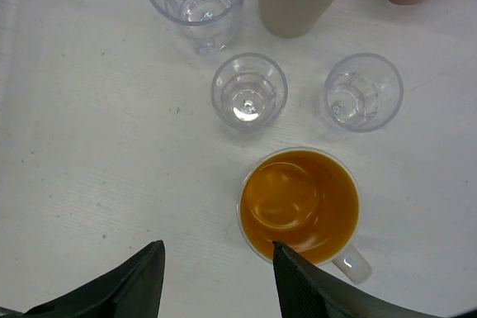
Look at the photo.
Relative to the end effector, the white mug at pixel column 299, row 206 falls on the right.
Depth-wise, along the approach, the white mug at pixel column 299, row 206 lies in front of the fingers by 12.5 cm.
